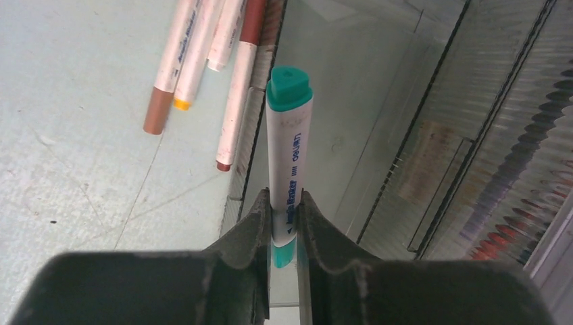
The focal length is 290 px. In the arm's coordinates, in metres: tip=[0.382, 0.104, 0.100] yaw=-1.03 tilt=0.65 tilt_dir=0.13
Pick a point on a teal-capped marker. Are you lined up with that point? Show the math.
Teal-capped marker: pixel (289, 91)
Spot straight below the gripper: (253, 151)
Error right in the image: about -0.017 m (measured in the arm's xy plane; from this camera angle, the point appears right of the landing spot)
Error up in the image: about 0.057 m
Image right, in the arm's axes = (cos(yaw), sin(yaw)) = (cos(-1.03), sin(-1.03)) = (0.515, -0.857)
Image up, in the arm's axes = (-sin(yaw), cos(yaw)) = (0.857, 0.515)
Move = error right * image right + error up * image up = -0.017 * (0.515, -0.857) + 0.057 * (0.857, 0.515) = (0.040, 0.044) m
Goal = tip + move = (0.382, 0.104) + (0.040, 0.044) = (0.422, 0.148) m
Length of the move = sqrt(0.040^2 + 0.044^2) = 0.059 m
Lined up (within 0.02 m)? 0.059 >= 0.02, so no
